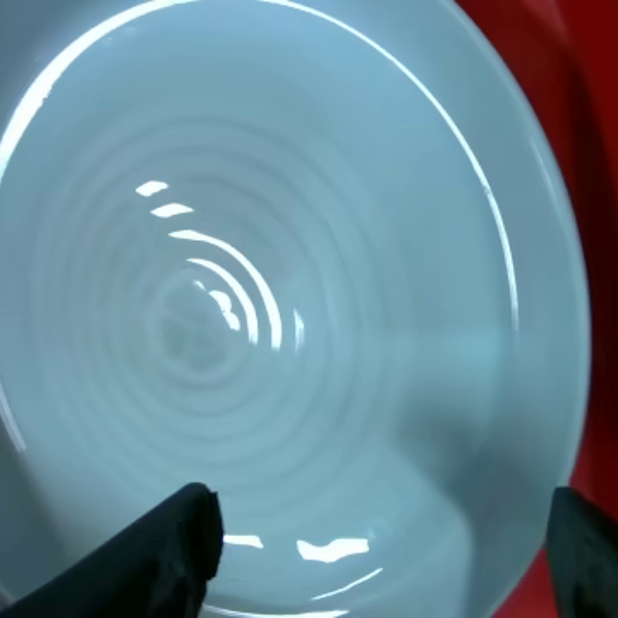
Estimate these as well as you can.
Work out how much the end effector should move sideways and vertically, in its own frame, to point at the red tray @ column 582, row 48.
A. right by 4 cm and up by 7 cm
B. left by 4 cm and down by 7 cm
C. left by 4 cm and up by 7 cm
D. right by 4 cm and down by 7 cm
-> A.
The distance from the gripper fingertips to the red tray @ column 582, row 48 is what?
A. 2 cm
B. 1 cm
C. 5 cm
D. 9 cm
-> D.
